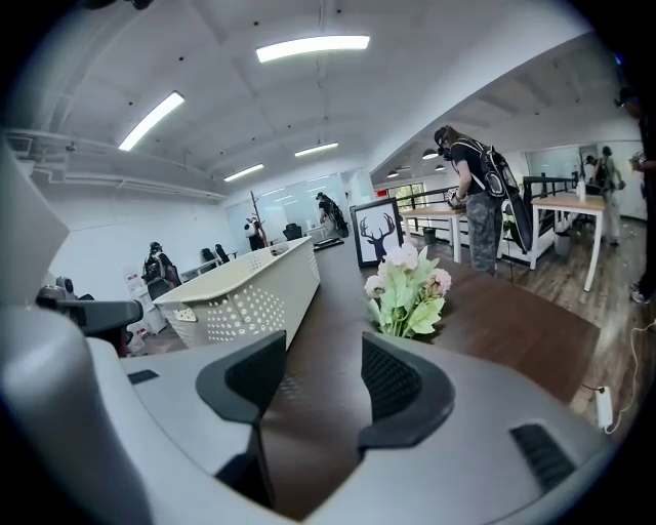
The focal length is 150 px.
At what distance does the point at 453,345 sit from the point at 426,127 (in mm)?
3458

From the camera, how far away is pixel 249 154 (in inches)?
158.03

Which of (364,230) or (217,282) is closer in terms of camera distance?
(217,282)

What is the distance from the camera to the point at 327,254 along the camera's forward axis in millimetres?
791

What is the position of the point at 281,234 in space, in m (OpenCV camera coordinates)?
(-1.497, -0.800, 5.079)

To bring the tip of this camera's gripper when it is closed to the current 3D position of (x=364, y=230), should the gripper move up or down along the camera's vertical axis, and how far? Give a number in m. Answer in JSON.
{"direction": "up", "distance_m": 0.144}

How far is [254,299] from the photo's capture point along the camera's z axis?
0.179 meters

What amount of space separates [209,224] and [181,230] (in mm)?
1135

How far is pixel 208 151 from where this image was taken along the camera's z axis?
10.296 feet

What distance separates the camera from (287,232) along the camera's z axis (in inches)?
159.64

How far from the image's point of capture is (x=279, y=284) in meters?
0.242

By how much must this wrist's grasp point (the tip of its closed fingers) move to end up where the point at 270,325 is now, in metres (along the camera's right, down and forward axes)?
(-0.070, 0.041, 0.092)

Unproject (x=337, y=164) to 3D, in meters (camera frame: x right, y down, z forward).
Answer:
(0.395, -3.110, 4.701)

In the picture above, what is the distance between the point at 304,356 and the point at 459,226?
173.4 cm

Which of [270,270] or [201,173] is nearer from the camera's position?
[270,270]

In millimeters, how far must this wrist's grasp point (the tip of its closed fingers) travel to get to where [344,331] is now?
166

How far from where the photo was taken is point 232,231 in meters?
4.998

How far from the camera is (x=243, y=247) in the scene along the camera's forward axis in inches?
201.47

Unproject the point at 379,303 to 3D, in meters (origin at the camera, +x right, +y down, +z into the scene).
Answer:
(0.108, 0.091, 0.296)

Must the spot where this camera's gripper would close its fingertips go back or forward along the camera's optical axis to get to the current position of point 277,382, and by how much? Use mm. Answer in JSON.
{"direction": "back", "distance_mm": 32}

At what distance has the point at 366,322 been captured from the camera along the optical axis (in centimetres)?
25.7

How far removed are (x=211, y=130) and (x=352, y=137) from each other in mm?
4167

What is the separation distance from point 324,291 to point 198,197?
5.637 metres

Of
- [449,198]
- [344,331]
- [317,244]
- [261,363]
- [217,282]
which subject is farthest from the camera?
[449,198]

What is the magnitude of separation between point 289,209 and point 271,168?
1.555 meters

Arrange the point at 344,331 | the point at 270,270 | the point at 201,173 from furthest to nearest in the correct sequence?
the point at 201,173, the point at 344,331, the point at 270,270

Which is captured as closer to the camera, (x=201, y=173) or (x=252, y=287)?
(x=252, y=287)
